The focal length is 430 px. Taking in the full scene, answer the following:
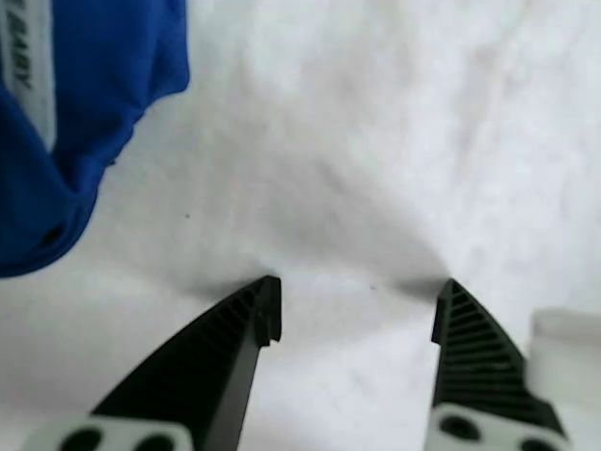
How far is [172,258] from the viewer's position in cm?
11.5

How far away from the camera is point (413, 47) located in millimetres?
91

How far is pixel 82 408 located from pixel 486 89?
150 mm

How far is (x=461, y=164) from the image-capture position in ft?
0.34

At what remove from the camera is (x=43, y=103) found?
0.265ft

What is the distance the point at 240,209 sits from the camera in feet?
0.36

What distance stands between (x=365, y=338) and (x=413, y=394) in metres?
0.03

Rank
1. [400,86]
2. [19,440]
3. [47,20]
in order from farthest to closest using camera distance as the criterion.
1. [19,440]
2. [400,86]
3. [47,20]

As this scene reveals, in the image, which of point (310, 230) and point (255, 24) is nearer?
point (255, 24)

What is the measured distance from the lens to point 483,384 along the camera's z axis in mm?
87

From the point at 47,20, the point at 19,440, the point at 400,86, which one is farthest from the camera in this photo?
the point at 19,440

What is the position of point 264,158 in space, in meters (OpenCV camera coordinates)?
(-0.008, -0.016, 0.102)

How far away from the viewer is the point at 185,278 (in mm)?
118

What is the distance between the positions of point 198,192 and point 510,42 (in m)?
0.08

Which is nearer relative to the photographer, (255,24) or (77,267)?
(255,24)

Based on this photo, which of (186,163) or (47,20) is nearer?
(47,20)

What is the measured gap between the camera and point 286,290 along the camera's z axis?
4.76 inches

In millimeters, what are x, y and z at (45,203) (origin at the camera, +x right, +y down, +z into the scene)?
(-43, -4, 75)

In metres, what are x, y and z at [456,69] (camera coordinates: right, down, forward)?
(0.033, -0.033, 0.094)

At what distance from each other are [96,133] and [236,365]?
55 mm

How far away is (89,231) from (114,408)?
0.05m

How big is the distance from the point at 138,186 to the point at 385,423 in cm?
11.1

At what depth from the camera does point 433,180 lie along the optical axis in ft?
0.35
